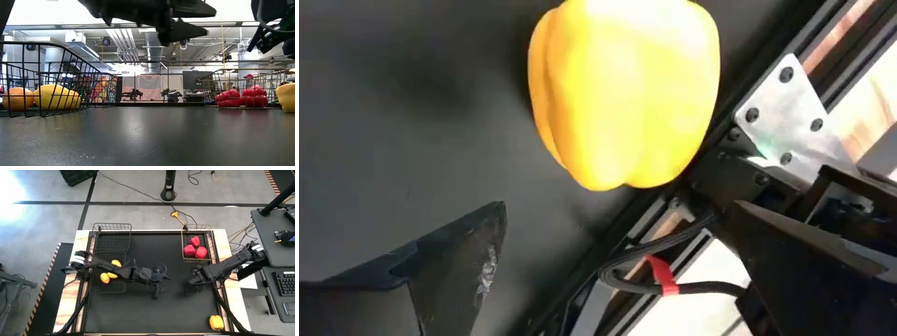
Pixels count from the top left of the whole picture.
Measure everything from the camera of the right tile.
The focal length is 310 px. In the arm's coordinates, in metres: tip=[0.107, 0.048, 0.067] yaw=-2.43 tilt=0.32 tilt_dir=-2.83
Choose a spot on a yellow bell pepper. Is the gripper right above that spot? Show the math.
Yellow bell pepper: at (621, 89)
Spot straight below the gripper: (609, 187)
Gap right in the picture ≈ 0.003 m
Gap up in the picture ≈ 0.041 m
Picture right, in the arm's axes = (cos(yaw), sin(yaw)) = (cos(-2.43), sin(-2.43)) = (-0.757, -0.653)
Picture up, in the arm's axes = (-sin(yaw), cos(yaw)) = (0.653, -0.757)
Move = gap right · picture right + gap up · picture up = 0.003 · (-0.757, -0.653) + 0.041 · (0.653, -0.757) = (0.025, -0.033) m
New position = tip + move = (0.107, 0.048) + (0.025, -0.033) = (0.132, 0.015) m
Distance to move = √(0.025² + (-0.033)²) = 0.041 m
Lined up (within 0.02 m)? 0.041 ≥ 0.02, so no
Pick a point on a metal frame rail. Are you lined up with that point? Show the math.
Metal frame rail: at (776, 111)
Spot straight below the gripper: (609, 187)
Gap right in the picture ≈ 0.128 m
Gap up in the picture ≈ 0.009 m
Picture right, in the arm's axes = (cos(yaw), sin(yaw)) = (cos(-2.43), sin(-2.43)) = (-0.757, -0.653)
Picture up, in the arm's axes = (-sin(yaw), cos(yaw)) = (0.653, -0.757)
Move = gap right · picture right + gap up · picture up = 0.128 · (-0.757, -0.653) + 0.009 · (0.653, -0.757) = (-0.091, -0.090) m
New position = tip + move = (0.107, 0.048) + (-0.091, -0.090) = (0.016, -0.042) m
Distance to move = √((-0.091)² + (-0.090)²) = 0.128 m
Lined up (within 0.02 m)? 0.128 ≥ 0.02, so no
